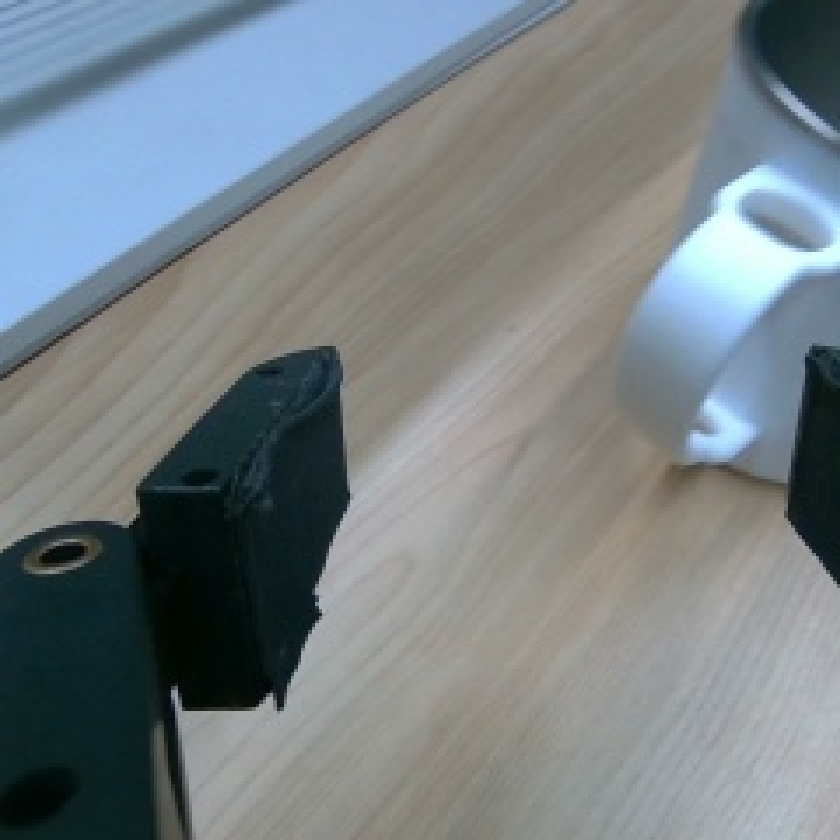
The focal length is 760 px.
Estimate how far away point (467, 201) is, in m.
0.272
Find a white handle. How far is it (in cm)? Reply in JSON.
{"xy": [771, 239], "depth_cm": 14.5}
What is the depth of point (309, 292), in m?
0.237
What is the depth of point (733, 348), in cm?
14.1
